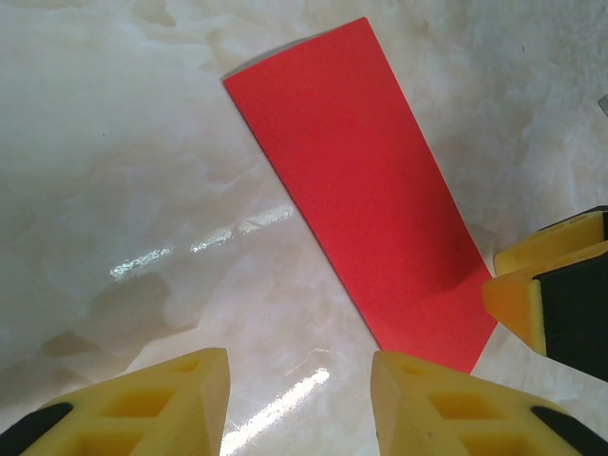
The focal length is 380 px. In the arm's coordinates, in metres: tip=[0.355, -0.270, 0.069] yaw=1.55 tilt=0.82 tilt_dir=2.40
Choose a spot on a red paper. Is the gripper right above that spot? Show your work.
Red paper: pixel (324, 106)
Going straight down, the gripper lands at: (215, 338)
Offset right in the image: about 0.047 m
Offset up in the image: about 0.100 m
Image right, in the arm's axes = (cos(yaw), sin(yaw)) = (cos(1.55), sin(1.55)) = (0.021, 1.000)
Image up, in the arm's axes = (-sin(yaw), cos(yaw)) = (-1.000, 0.021)
Move = offset right * image right + offset up * image up = 0.047 * (0.021, 1.000) + 0.100 * (-1.000, 0.021) = (-0.099, 0.049) m
Goal = tip + move = (0.355, -0.270) + (-0.099, 0.049) = (0.256, -0.221) m
Distance to move = sqrt((-0.099)^2 + 0.049^2) = 0.110 m
Lined up (within 0.02 m)? 0.110 >= 0.02, so no
